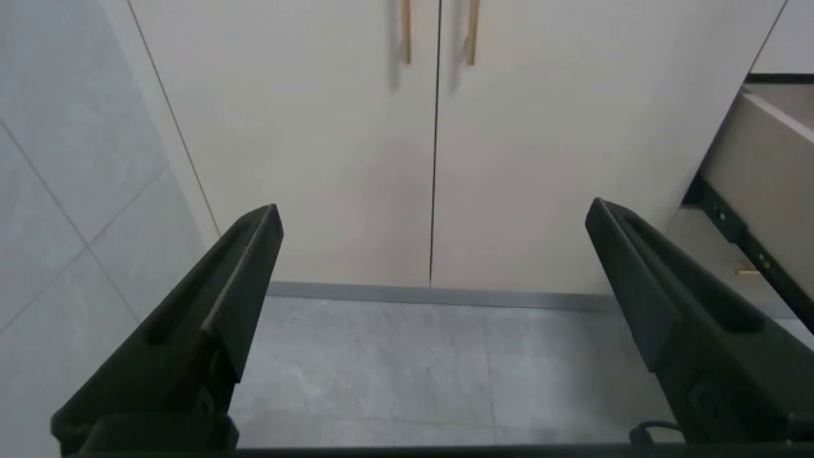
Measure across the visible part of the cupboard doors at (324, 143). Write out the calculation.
True span: about 39.9 cm
Edges: (183, 143), (434, 143)
Apparent span = 434 - 183 = 251 px
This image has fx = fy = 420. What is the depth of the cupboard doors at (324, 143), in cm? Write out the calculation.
Depth = focal length * true span / apparent span = 420 * 39.9 / 251 = 66.8 cm
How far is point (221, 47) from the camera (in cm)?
56.3
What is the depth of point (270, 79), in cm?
59.0
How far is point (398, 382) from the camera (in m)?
0.853
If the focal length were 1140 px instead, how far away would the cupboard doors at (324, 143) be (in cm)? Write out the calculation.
Depth = focal length * true span / apparent span = 1140 * 39.9 / 251 = 181.2 cm
